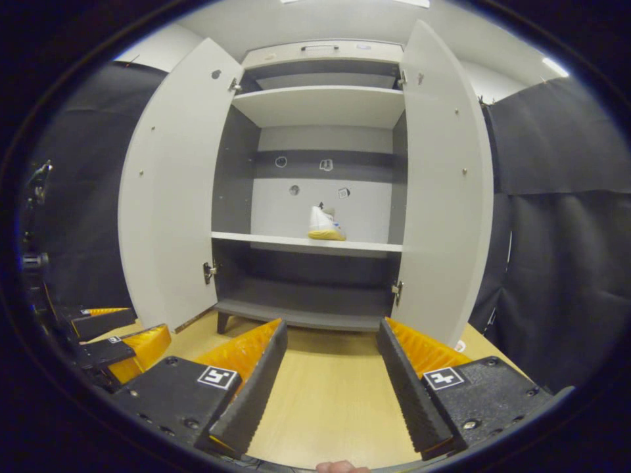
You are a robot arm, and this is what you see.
Question: Does the spot at (381, 286) appear closer to the camera than the spot at (285, 93) in this picture? Yes or no?
Answer: no

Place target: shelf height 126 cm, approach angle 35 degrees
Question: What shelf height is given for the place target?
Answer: The shelf height given is 126 cm.

Question: how far away is the open shoe cabinet at pixel (309, 244) from the camera in this shot
Report lengths in m. Number only.
Answer: 0.440

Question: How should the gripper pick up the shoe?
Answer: Gently, by its sides

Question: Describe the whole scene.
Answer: A cabinet with two white doors stands wide open on a light wood-coloured surface, and a white shoe with a yellowish sole sits on a shelf inside. Black and orange gripper jaws reach in from the bottom of the view. Dark sheets hang on both sides.

Question: Tell me which of the spot at (456, 198) and the point at pixel (329, 394) is more distant from the lens.
Answer: point at pixel (329, 394)

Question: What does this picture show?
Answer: It shows an open cabinet with a single white shoe on one of its shelves, seen from between the jaws of a gripper.

Question: Tell me if the spot at (351, 171) is nearer to the camera than 0.29 m. Yes or no?
Answer: no

